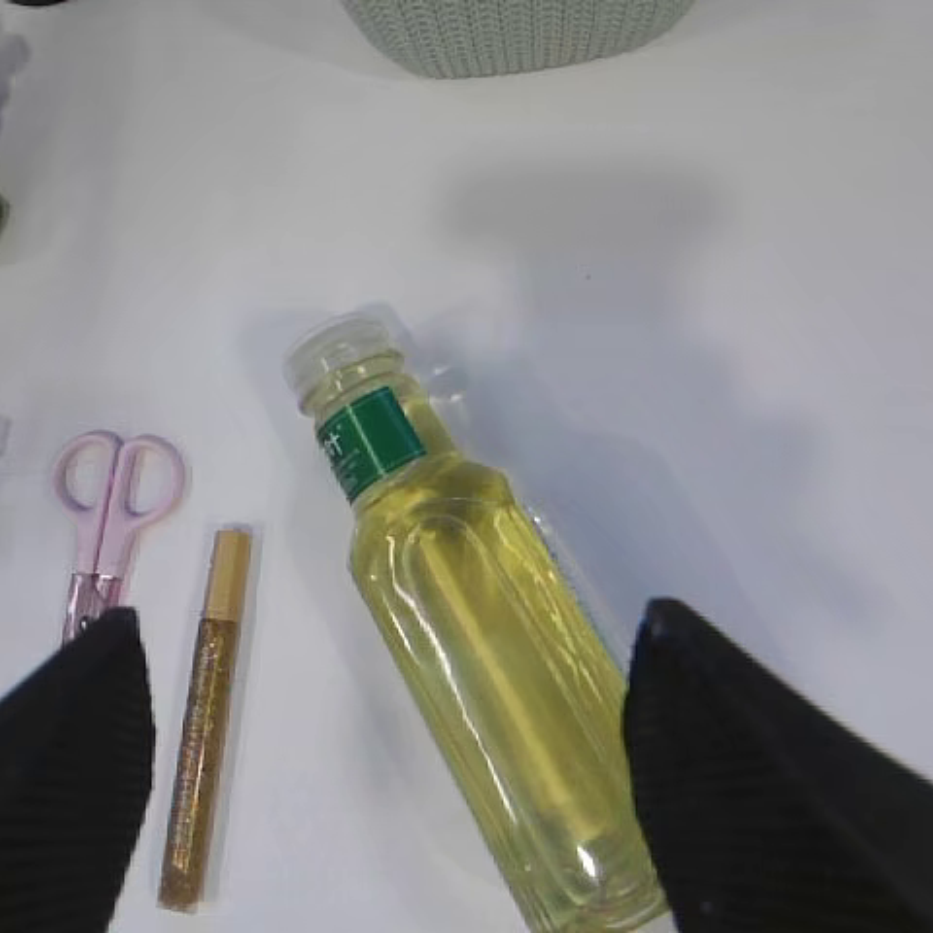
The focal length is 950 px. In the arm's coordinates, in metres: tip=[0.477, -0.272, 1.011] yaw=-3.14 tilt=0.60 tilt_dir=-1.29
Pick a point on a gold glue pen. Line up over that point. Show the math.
Gold glue pen: at (205, 727)
Where the gripper would land: (477, 592)
Gap right in the image ~ -0.100 m
Gap up in the image ~ -0.048 m
Image right, in the arm's axes = (cos(yaw), sin(yaw)) = (cos(-3.14), sin(-3.14)) = (-1.000, -0.002)
Image up, in the arm's axes = (-sin(yaw), cos(yaw)) = (0.002, -1.000)
Move = gap right * image right + gap up * image up = -0.100 * (-1.000, -0.002) + (-0.048) * (0.002, -1.000) = (0.100, 0.048) m
Target = tip + move = (0.477, -0.272) + (0.100, 0.048) = (0.577, -0.224) m
Length of the move = sqrt(0.100**2 + 0.048**2) = 0.111 m
Lined up to begin with (within 0.02 m)? 0.111 >= 0.02, so no
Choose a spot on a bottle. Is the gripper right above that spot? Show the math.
Bottle: at (508, 669)
Where the gripper would land: (477, 592)
Gap right in the image ~ 0.008 m
Gap up in the image ~ -0.022 m
Image right, in the arm's axes = (cos(yaw), sin(yaw)) = (cos(-3.14), sin(-3.14)) = (-1.000, -0.002)
Image up, in the arm's axes = (-sin(yaw), cos(yaw)) = (0.002, -1.000)
Move = gap right * image right + gap up * image up = 0.008 * (-1.000, -0.002) + (-0.022) * (0.002, -1.000) = (-0.008, 0.022) m
Target = tip + move = (0.477, -0.272) + (-0.008, 0.022) = (0.469, -0.250) m
Length of the move = sqrt((-0.008)**2 + 0.022**2) = 0.023 m
Lined up (within 0.02 m)? 0.023 >= 0.02, so no
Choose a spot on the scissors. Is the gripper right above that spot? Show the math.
Scissors: at (109, 523)
Where the gripper would land: (477, 592)
Gap right in the image ~ -0.144 m
Gap up in the image ~ 0.025 m
Image right, in the arm's axes = (cos(yaw), sin(yaw)) = (cos(-3.14), sin(-3.14)) = (-1.000, -0.002)
Image up, in the arm's axes = (-sin(yaw), cos(yaw)) = (0.002, -1.000)
Move = gap right * image right + gap up * image up = -0.144 * (-1.000, -0.002) + 0.025 * (0.002, -1.000) = (0.144, -0.025) m
Target = tip + move = (0.477, -0.272) + (0.144, -0.025) = (0.621, -0.297) m
Length of the move = sqrt(0.144**2 + (-0.025)**2) = 0.146 m
Lined up (within 0.02 m)? 0.146 >= 0.02, so no
